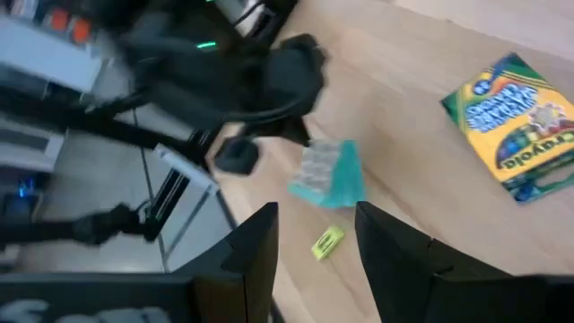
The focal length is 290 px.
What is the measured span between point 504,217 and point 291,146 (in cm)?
29.0

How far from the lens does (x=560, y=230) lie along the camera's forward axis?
8.95 inches

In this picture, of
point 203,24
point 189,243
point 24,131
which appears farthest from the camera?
point 24,131

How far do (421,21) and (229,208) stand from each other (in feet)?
1.392

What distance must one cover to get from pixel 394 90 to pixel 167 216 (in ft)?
1.938

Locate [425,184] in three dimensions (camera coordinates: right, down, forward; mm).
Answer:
(146, 22, 307)

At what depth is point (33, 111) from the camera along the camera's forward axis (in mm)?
444

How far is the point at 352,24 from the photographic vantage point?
0.434 meters

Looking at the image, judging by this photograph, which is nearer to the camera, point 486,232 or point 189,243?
point 486,232

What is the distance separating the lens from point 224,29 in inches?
9.15

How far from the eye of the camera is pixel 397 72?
36.2cm

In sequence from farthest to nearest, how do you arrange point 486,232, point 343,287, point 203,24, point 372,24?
point 372,24 > point 343,287 > point 486,232 > point 203,24

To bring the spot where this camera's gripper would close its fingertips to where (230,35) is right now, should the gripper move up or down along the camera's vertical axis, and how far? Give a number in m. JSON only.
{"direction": "up", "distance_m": 0.123}

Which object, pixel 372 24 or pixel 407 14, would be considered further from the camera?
pixel 372 24

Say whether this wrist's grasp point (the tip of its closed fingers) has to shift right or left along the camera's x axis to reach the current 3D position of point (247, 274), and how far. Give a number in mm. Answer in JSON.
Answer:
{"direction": "left", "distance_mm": 19}

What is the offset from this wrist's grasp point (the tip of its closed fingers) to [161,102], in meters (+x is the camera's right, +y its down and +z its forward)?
(-0.096, -0.060, 0.087)

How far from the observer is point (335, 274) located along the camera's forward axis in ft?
1.168

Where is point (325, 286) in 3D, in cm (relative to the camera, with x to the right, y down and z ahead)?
(4.6, 15.5, 36.2)

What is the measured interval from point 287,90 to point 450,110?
0.526ft

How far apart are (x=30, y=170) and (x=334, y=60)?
6.374 metres

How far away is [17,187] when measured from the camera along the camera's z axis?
191.50 inches

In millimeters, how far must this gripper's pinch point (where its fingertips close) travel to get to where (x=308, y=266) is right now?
303

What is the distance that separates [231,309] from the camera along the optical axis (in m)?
0.050

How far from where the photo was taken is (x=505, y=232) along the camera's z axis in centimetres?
25.0

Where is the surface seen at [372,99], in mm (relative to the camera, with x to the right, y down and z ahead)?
(110, -84, 378)

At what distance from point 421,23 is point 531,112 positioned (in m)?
0.179

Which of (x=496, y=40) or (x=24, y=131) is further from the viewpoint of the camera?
(x=24, y=131)
